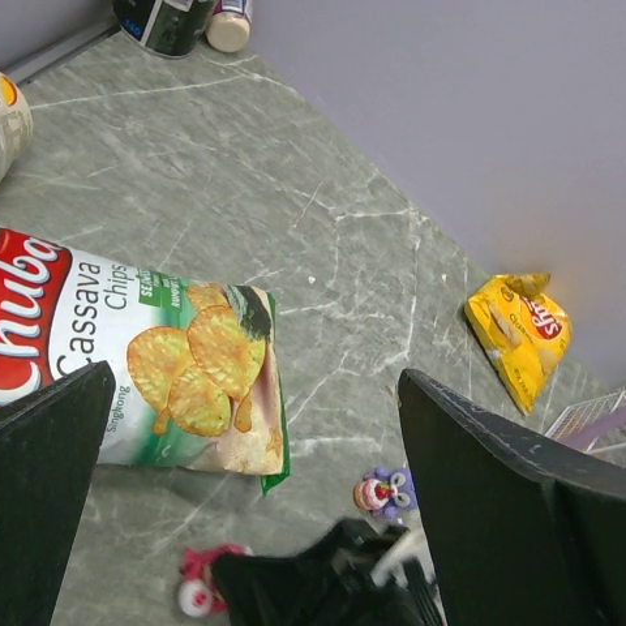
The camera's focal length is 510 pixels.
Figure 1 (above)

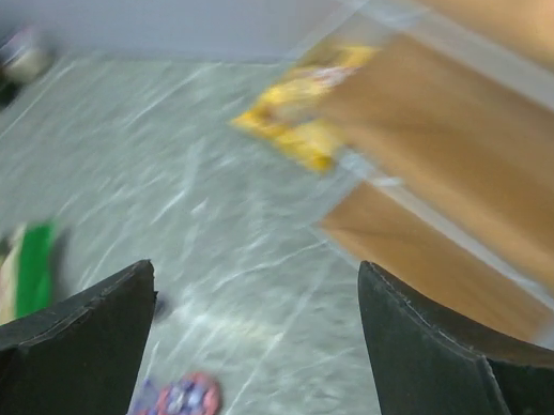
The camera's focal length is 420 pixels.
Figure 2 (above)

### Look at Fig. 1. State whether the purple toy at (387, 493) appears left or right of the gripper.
right

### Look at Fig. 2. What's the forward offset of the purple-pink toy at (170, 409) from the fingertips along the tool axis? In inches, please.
2.5

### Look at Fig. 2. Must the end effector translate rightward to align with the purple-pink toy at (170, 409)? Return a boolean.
false

